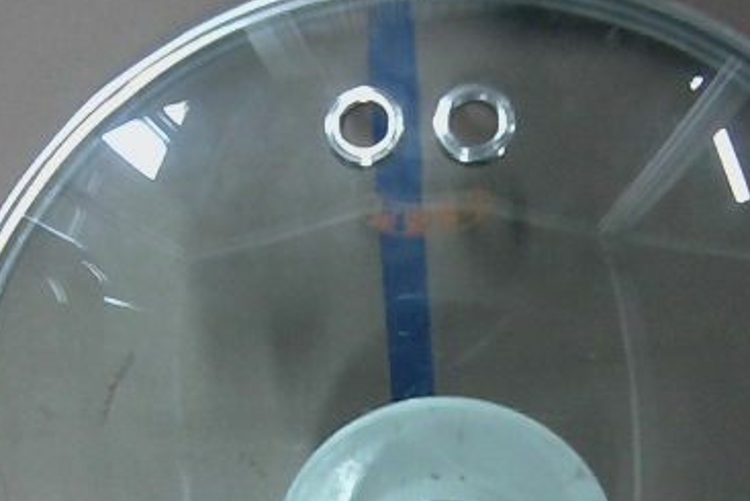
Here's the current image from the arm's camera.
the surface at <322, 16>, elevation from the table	0.0 centimetres
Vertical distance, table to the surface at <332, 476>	4.7 centimetres
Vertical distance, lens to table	21.7 centimetres
